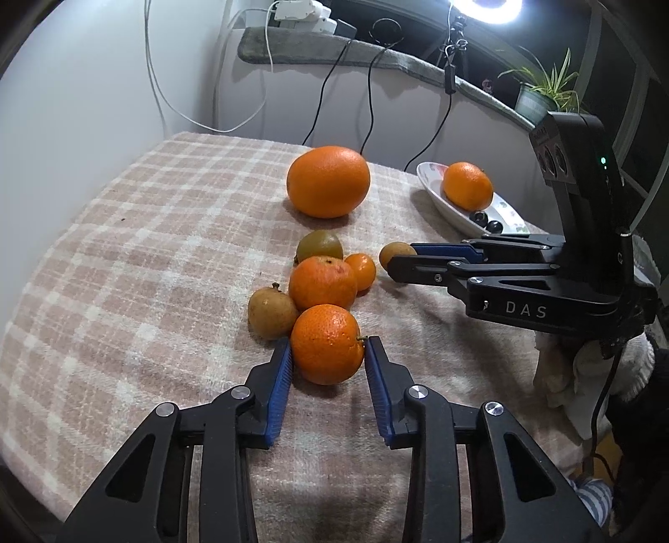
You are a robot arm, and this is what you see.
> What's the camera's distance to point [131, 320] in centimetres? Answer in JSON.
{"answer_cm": 11.6}
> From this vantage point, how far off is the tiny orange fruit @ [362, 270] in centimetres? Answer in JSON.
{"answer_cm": 16.3}
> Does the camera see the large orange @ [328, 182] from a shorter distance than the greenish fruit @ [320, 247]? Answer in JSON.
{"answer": false}
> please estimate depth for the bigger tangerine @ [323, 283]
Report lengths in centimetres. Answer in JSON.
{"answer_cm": 13.0}
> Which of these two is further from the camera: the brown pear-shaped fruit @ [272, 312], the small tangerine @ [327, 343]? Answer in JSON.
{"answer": "brown pear-shaped fruit"}
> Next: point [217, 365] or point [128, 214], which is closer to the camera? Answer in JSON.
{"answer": "point [217, 365]"}
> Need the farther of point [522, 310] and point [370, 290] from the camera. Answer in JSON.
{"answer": "point [370, 290]"}
